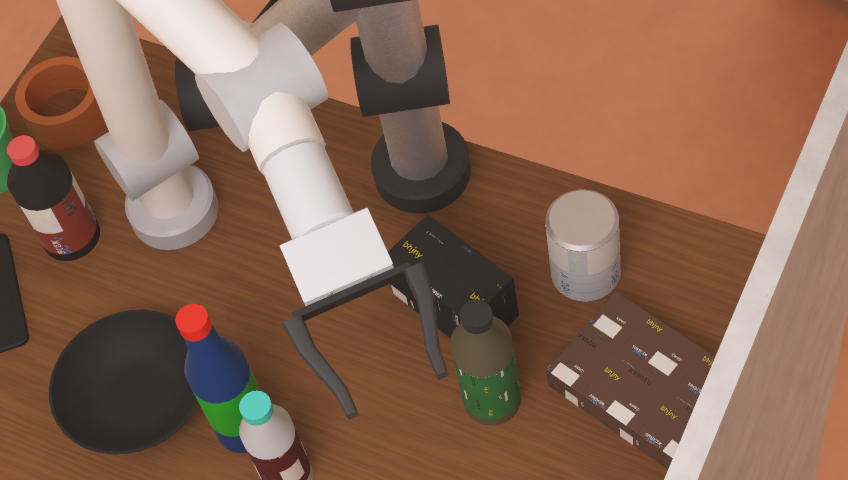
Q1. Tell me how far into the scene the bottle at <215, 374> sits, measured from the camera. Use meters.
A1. 1.56 metres

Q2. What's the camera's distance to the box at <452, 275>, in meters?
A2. 1.68 metres

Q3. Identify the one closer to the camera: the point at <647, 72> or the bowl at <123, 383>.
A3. The bowl at <123, 383>

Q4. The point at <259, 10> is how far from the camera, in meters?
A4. 3.09 metres

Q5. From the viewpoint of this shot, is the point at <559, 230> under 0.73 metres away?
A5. Nope

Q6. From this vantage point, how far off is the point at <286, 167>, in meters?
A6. 1.32 metres

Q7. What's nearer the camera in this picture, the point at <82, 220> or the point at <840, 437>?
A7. The point at <82, 220>

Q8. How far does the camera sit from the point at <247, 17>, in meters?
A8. 3.08 metres

